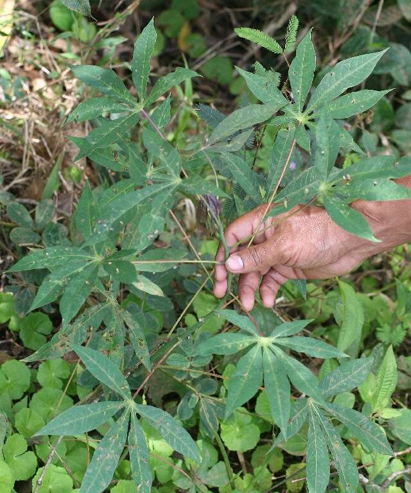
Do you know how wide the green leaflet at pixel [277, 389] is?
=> 0.9 in
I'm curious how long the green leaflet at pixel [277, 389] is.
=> 3.9 in
